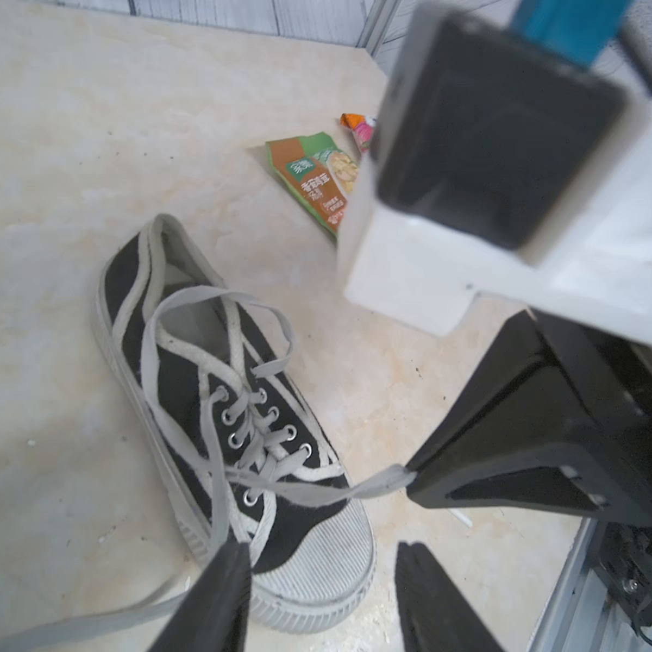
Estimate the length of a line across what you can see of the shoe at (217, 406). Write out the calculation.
Actual size ≈ 22.5 cm
Edge pixels: (107, 265), (364, 596)
Size in pixels = √((364 − 107)² + (596 − 265)²) = 419 px
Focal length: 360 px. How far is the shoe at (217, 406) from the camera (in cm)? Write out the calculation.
Depth = focal length × actual size ÷ size in pixels = 360 × 22.5 ÷ 419 = 19.3 cm
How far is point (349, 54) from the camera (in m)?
0.612
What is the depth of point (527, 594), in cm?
29.0
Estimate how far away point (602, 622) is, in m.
0.308
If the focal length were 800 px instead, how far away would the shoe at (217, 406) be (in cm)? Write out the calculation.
Depth = focal length × actual size ÷ size in pixels = 800 × 22.5 ÷ 419 = 43.0 cm
